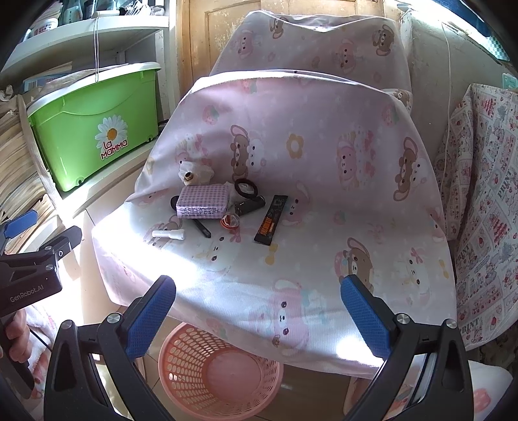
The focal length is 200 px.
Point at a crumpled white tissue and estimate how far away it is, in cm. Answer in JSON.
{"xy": [191, 170], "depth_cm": 30.8}
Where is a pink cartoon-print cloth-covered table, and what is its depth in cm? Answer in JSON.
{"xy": [323, 181], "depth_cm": 28.4}
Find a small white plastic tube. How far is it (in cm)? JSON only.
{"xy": [168, 234], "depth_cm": 25.8}
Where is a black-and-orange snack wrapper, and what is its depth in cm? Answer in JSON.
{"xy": [271, 219], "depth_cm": 27.8}
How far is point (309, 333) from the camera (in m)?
0.16
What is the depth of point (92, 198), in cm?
38.0
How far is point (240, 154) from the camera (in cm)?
31.3
